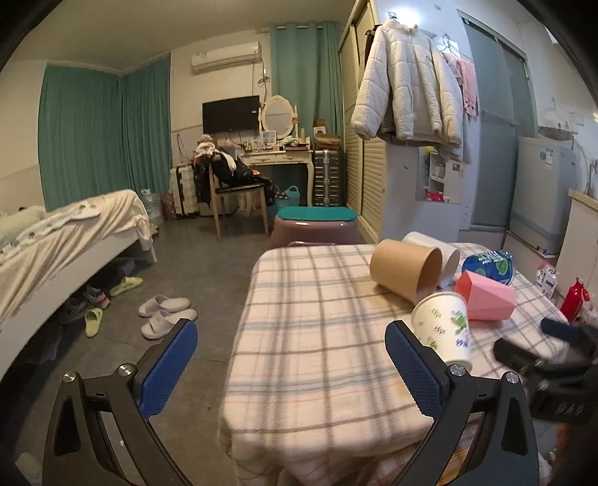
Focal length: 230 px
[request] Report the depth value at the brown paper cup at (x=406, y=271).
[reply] As far as I can tell, the brown paper cup at (x=406, y=271) is 11in from the camera.
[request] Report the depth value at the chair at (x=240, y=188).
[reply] As far as I can tell, the chair at (x=240, y=188) is 68in from the camera.
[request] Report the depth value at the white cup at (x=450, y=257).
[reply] As far as I can tell, the white cup at (x=450, y=257) is 12in from the camera.
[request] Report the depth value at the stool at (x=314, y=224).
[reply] As far as I can tell, the stool at (x=314, y=224) is 31in from the camera.
